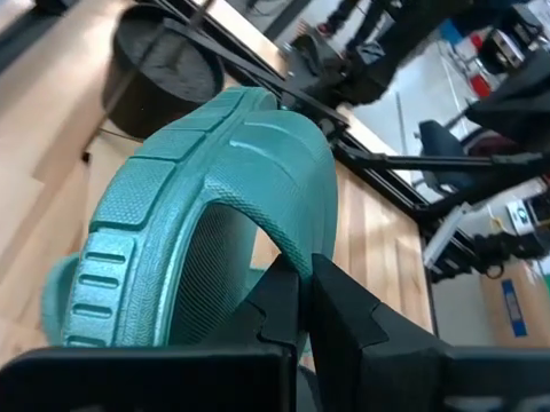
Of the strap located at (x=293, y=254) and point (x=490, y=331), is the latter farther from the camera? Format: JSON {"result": true}
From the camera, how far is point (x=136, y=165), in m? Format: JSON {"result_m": 0.093}
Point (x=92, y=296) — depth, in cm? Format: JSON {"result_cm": 7.8}
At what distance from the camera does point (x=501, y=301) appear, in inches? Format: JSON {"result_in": 126.4}
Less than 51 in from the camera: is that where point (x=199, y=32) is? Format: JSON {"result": true}
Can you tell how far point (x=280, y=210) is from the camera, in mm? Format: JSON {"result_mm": 93}
